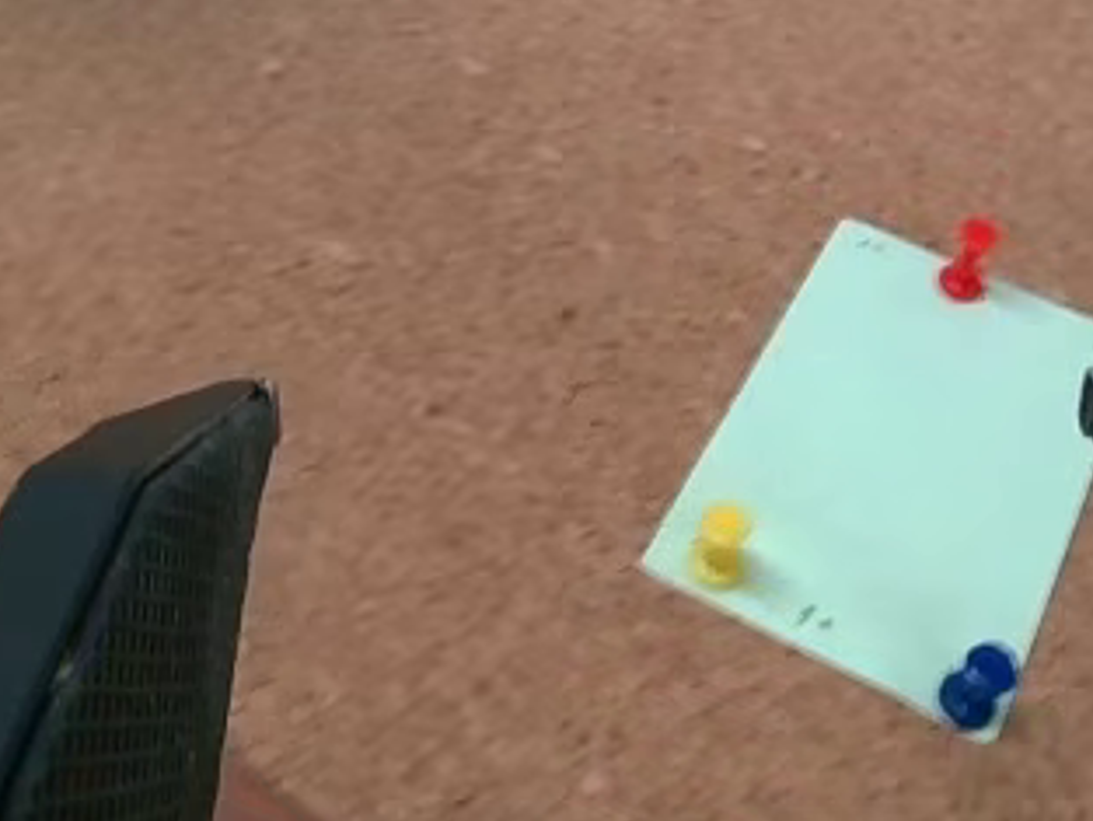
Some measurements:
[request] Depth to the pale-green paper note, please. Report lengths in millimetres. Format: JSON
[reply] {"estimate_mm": 200}
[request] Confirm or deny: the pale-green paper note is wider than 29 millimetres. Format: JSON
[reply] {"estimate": true}
